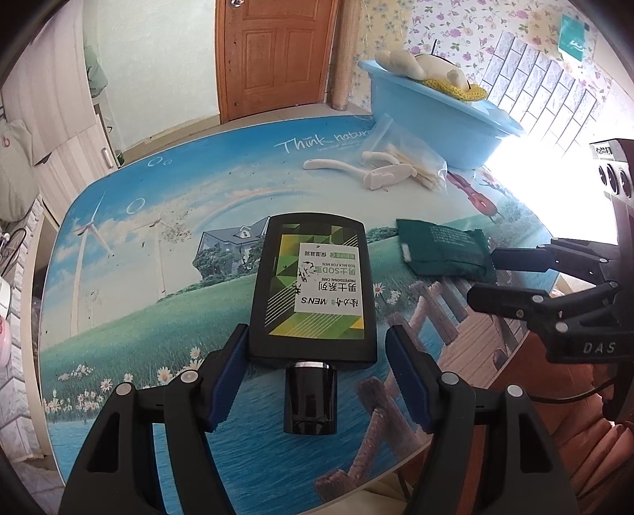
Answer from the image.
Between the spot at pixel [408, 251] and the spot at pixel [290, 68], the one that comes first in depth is the spot at pixel [408, 251].
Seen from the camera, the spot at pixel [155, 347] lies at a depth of 11.1 cm.
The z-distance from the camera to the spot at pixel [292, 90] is 146.1 cm.
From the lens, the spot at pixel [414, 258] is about 16.4 cm away.
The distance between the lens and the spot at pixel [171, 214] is 17.0 cm.
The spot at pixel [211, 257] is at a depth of 15.0 cm.
